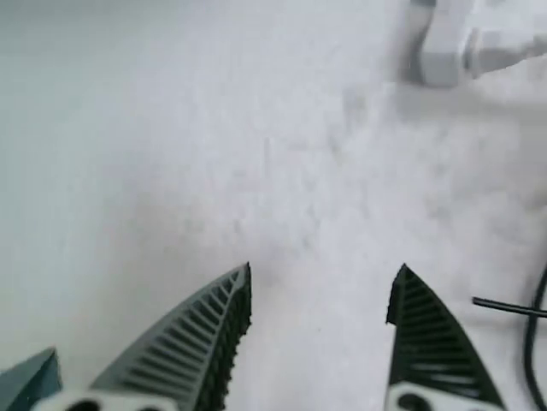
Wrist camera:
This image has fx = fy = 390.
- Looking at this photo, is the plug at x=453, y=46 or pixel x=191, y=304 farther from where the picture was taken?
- the plug at x=453, y=46
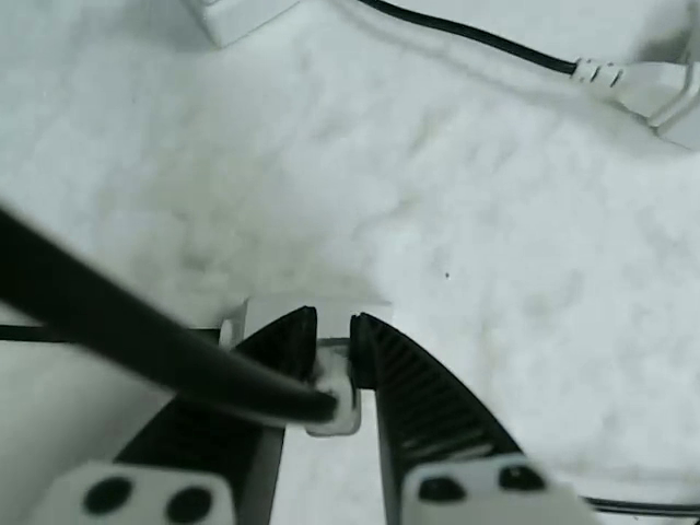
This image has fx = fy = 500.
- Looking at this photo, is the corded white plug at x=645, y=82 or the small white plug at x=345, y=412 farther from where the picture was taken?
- the corded white plug
